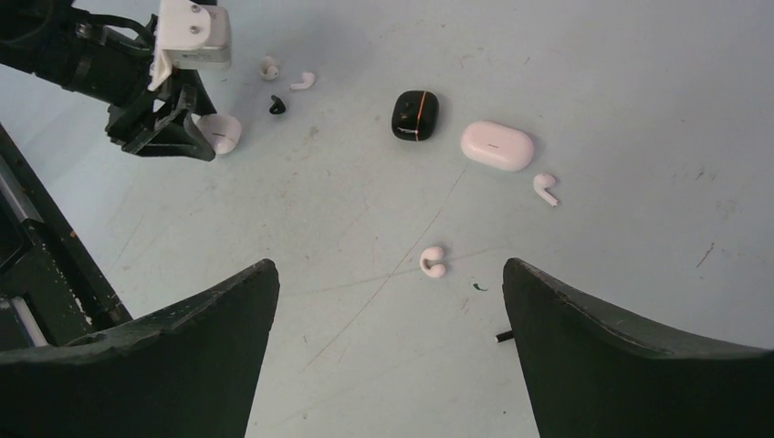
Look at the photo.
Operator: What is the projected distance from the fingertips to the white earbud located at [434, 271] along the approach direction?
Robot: 10.1 centimetres
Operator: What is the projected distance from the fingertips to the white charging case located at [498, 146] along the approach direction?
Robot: 19.2 centimetres
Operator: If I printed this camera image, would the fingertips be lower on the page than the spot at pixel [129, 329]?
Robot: no
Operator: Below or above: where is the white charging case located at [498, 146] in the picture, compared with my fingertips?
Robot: above
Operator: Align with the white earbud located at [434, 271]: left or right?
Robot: right
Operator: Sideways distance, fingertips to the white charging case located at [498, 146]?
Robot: right by 9.8 centimetres
